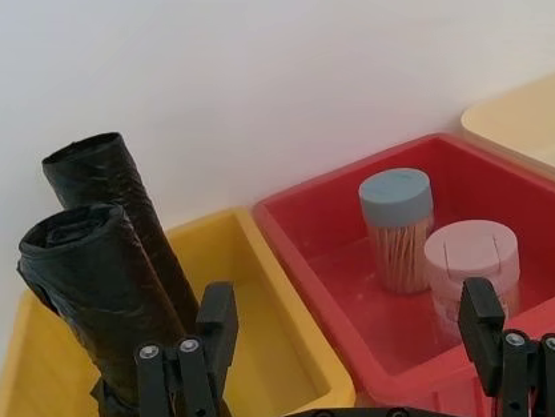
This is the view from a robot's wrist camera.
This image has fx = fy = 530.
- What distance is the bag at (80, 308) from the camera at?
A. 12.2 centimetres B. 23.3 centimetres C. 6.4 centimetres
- B
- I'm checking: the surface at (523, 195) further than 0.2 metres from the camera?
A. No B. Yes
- B
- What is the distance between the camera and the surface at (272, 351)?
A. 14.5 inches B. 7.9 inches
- A
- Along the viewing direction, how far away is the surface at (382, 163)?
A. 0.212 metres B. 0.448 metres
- B
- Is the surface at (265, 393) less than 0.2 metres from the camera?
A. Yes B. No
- B
